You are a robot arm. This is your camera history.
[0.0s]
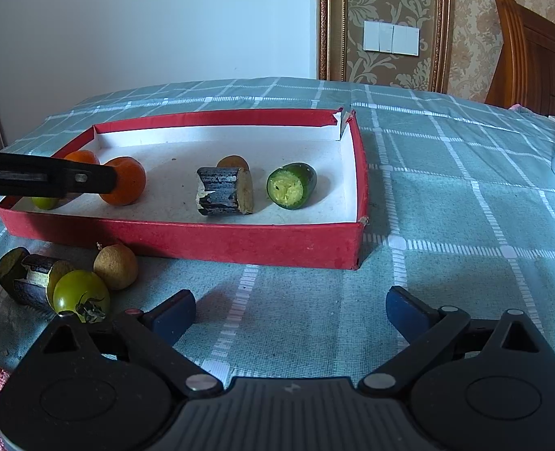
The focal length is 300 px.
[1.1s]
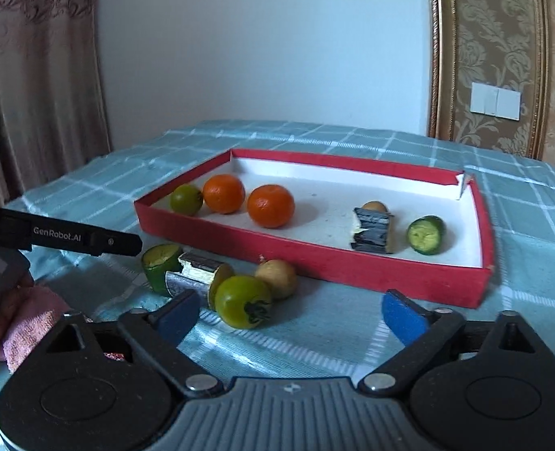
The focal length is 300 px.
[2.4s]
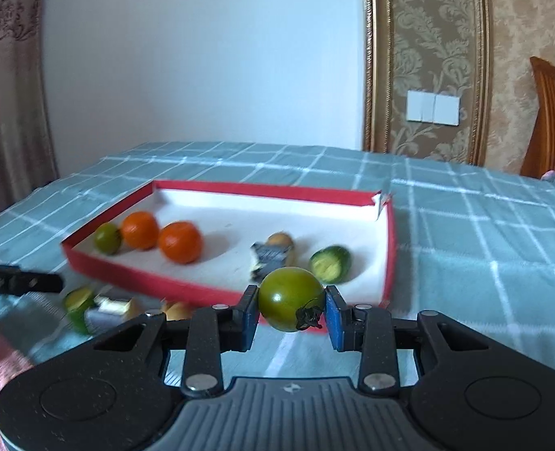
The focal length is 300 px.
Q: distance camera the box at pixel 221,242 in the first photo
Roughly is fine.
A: About 17 cm from the camera.
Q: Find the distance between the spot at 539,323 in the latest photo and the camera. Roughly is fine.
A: Around 18 cm.
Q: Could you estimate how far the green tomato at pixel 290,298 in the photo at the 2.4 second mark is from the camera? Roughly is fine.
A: 12 cm.
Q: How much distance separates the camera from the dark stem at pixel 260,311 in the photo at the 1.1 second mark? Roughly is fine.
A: Its depth is about 17 cm.
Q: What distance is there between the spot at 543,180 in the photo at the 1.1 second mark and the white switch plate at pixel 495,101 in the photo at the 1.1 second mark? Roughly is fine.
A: Straight line: 44 cm.
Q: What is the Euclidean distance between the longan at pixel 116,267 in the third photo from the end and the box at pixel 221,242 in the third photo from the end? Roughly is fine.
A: The distance is about 6 cm.
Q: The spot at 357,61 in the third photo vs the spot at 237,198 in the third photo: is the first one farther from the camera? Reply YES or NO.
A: YES
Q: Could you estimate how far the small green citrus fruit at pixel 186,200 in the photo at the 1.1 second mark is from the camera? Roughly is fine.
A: I'd estimate 29 cm.
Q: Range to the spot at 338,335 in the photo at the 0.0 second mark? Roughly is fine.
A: It's about 14 cm away.
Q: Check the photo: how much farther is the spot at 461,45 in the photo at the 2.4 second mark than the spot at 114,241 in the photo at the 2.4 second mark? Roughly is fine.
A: About 36 cm.
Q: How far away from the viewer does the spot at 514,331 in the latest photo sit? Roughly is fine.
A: Somewhere near 18 cm.
